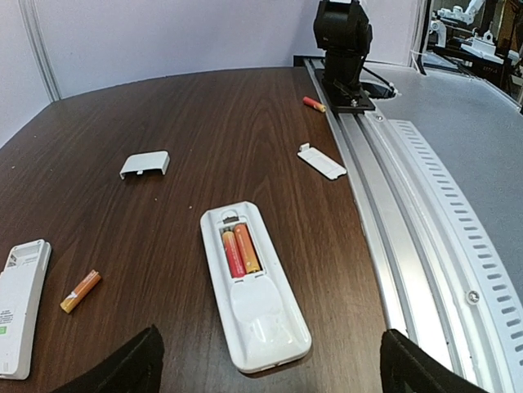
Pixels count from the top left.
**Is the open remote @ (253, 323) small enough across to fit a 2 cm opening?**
no

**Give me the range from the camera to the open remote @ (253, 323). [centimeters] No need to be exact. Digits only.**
15

